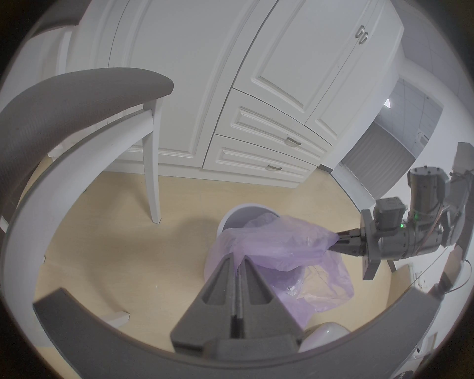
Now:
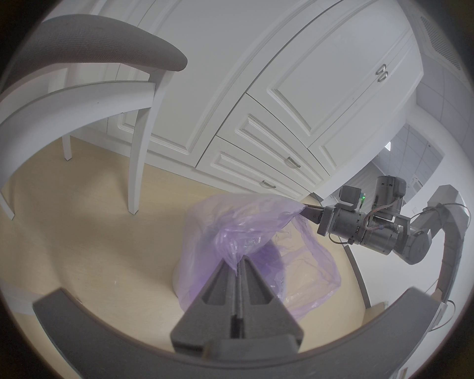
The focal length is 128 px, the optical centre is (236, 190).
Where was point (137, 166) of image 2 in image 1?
[153, 182]
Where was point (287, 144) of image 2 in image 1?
[283, 126]
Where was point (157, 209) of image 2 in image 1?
[178, 214]
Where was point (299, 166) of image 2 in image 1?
[300, 144]
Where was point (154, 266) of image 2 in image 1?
[187, 263]
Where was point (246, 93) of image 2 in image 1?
[233, 87]
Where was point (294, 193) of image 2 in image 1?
[302, 170]
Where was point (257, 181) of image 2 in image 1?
[263, 167]
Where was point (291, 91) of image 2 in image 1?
[275, 74]
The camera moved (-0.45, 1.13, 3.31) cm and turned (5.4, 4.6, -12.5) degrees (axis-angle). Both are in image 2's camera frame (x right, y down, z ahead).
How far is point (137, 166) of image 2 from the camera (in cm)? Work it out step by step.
Same point in image 1: (153, 182)
Lens distortion: too large to triangulate
Depth ≈ 23.2 cm
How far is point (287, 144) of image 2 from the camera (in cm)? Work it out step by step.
Same point in image 1: (283, 126)
Lens distortion: too large to triangulate
Depth ≈ 53.2 cm
